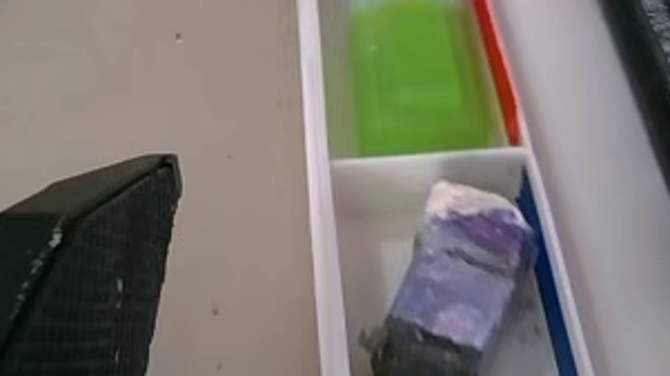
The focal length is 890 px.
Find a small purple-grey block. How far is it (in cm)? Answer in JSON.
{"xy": [450, 308], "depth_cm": 14.0}
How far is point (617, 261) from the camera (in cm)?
16.3
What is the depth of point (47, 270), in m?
0.069
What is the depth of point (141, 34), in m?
0.207
